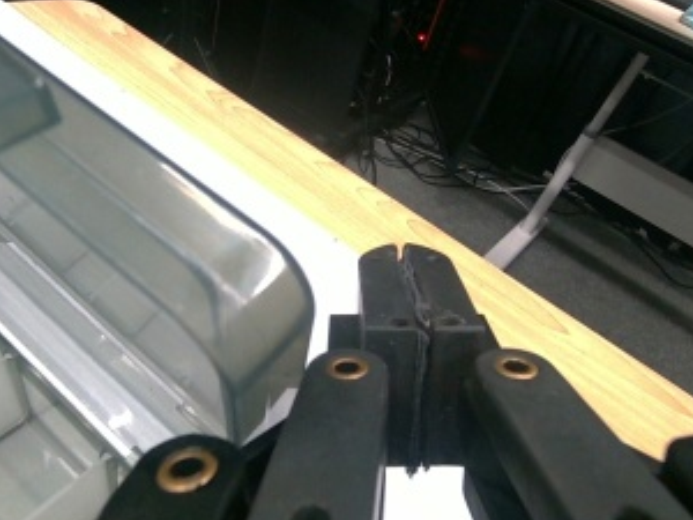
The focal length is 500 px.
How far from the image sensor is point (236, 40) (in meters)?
1.301

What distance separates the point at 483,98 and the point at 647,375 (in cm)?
116.9

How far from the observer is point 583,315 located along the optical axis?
1.412 meters

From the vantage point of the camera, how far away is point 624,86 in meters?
1.236

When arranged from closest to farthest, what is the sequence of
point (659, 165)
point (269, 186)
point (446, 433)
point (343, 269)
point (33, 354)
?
point (446, 433), point (33, 354), point (343, 269), point (269, 186), point (659, 165)

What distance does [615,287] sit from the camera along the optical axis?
154.8cm

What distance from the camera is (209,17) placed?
1.268 metres

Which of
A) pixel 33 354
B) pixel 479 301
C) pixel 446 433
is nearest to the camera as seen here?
pixel 446 433

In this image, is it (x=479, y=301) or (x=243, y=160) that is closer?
(x=479, y=301)

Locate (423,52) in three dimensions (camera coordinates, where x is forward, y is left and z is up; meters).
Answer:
(1.807, -0.282, 0.756)

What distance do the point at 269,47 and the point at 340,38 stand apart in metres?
0.202

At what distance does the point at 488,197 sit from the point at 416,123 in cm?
45.6

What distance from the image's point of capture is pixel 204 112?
0.414 m

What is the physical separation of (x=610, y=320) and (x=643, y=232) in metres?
0.552

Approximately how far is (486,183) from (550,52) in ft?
1.549

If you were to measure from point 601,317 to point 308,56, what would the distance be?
1109 millimetres

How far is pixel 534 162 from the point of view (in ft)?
5.852

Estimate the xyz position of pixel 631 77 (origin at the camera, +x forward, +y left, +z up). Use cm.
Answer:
(122.0, -70.9, 45.4)

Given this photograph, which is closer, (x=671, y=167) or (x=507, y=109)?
(x=671, y=167)

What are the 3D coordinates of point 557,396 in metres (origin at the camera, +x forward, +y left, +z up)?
(0.062, -0.026, -0.017)

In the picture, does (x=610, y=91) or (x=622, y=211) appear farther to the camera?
(x=622, y=211)

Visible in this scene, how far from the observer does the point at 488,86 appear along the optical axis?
1.339 metres

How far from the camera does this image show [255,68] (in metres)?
1.364
